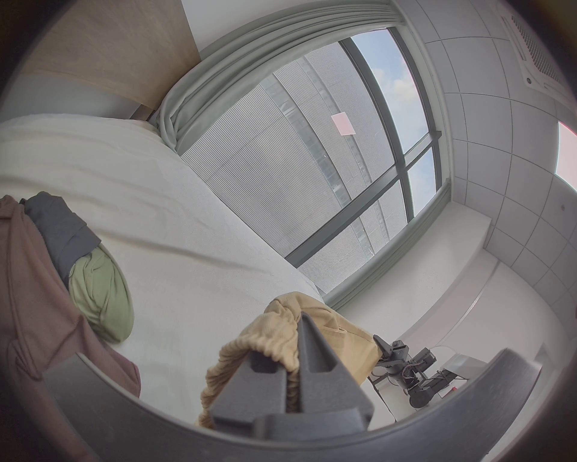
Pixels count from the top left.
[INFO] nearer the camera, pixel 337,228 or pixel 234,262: pixel 234,262
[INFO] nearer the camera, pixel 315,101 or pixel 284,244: pixel 315,101
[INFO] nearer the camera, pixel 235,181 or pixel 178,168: pixel 178,168
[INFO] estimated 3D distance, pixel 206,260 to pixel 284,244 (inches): 42
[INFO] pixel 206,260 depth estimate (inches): 17
